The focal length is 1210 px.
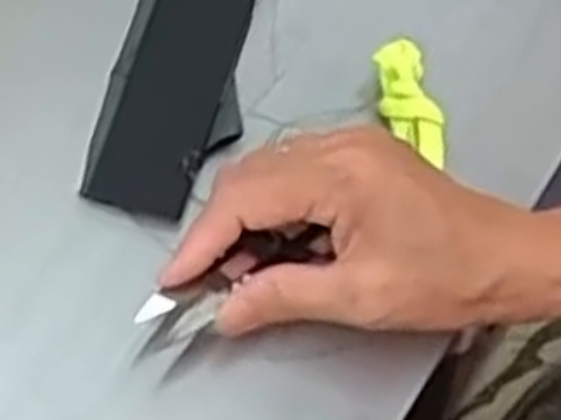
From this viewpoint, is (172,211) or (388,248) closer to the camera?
(388,248)

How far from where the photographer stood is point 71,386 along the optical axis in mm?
449

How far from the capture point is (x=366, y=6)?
531 mm

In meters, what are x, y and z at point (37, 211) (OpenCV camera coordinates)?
(-0.095, 0.001, 0.465)

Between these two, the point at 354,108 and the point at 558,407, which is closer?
the point at 354,108

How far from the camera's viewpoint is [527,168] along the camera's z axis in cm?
59.6

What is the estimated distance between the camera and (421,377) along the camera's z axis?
465mm

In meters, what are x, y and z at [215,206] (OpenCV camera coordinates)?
(-0.023, -0.001, 0.423)

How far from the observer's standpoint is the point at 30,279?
456mm

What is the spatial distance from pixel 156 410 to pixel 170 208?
7.9 cm

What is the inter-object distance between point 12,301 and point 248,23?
151 millimetres

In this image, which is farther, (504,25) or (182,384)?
(504,25)

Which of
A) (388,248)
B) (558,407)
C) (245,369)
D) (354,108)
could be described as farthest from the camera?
(558,407)

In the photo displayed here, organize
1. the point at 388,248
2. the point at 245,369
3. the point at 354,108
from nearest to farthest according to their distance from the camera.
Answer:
the point at 388,248, the point at 245,369, the point at 354,108

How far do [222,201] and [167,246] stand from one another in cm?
5.6

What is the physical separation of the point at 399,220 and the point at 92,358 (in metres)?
0.127

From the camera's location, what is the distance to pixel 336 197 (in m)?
0.418

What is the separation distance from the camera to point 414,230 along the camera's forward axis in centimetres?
41.7

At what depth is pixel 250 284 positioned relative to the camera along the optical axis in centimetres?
43.4

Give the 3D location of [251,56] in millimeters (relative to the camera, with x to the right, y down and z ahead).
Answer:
(-12, -63, 500)

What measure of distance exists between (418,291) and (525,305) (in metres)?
0.042

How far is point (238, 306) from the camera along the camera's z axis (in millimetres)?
436

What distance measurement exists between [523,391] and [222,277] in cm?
18.1
